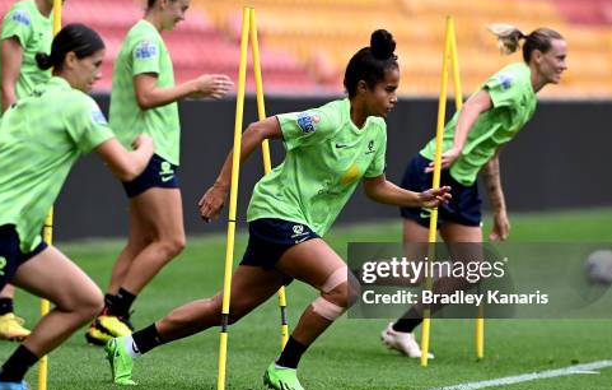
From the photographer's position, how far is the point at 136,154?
13.0 m

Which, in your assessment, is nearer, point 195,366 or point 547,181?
point 195,366

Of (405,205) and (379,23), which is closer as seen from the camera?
(405,205)

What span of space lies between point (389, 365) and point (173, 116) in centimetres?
208

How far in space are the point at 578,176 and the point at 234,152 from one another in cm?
3042

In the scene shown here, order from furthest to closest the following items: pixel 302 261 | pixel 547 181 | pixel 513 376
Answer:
pixel 547 181 > pixel 513 376 > pixel 302 261

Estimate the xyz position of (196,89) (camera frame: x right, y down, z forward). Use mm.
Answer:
(-568, -545, 16574)

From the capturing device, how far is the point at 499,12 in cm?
5150

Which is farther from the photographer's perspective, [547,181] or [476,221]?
[547,181]

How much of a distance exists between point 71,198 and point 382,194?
15.1 metres

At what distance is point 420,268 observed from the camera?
2026 centimetres

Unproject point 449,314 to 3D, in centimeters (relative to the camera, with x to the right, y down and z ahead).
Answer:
(103, 85, 2281)

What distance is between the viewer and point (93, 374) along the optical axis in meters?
17.1

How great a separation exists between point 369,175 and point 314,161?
601mm

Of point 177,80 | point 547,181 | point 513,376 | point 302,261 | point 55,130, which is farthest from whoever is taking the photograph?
point 547,181

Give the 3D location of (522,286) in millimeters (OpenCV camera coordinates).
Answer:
(1978, 832, 29206)

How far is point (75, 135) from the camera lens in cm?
1313

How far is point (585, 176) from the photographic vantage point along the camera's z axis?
46.0 meters

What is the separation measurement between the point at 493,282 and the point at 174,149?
2582mm

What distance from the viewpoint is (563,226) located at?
1587 inches

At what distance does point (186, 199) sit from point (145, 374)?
644 inches

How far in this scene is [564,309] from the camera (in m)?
26.6

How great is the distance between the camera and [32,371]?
17.3 m
